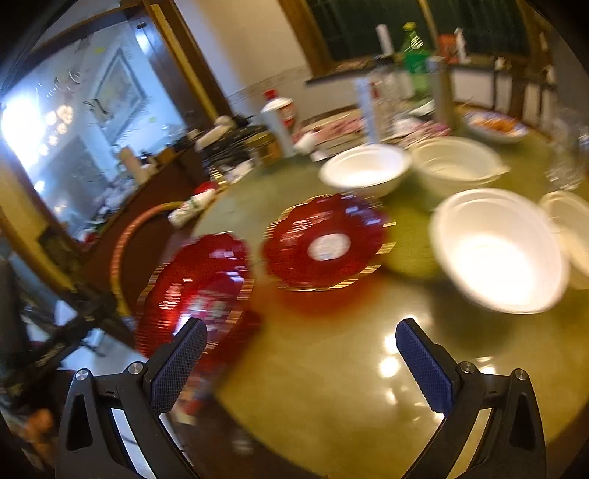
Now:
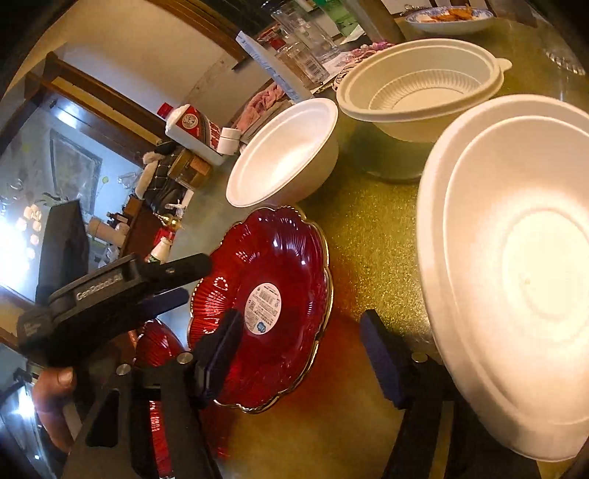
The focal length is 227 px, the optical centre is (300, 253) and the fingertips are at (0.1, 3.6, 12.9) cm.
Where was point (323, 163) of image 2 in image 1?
[390, 186]
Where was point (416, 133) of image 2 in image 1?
[440, 189]
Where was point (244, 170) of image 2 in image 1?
[333, 167]
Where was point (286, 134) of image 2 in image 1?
[367, 159]
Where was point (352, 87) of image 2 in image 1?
[418, 151]
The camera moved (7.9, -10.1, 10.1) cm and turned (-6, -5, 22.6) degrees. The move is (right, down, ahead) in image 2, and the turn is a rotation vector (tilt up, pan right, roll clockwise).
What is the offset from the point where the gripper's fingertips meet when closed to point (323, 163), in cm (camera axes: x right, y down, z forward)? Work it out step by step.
Match in image 1: (390, 186)
Lens distortion: too large to triangulate
Depth ≈ 16.5 cm
Right of the camera ≈ 1.8 cm
Down from the camera ≈ -7.0 cm
Offset = (right, down, depth) - fingertips = (1.8, -7.0, 16.5) - (0.1, 3.6, 12.9) = (1.7, -10.6, 3.6) cm
Would closing now pinch that exact spot? no
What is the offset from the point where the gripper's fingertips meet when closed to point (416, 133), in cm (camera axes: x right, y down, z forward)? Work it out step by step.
Match in image 1: (440, 189)
Lens distortion: too large to triangulate
Depth ≈ 12.8 cm
Right of the camera ≈ 8.1 cm
Down from the camera ≈ -8.4 cm
Offset = (right, down, depth) - fingertips = (8.1, -8.4, 12.8) - (0.1, 3.6, 12.9) = (8.0, -12.0, -0.1) cm
Would closing now pinch that exact spot? no
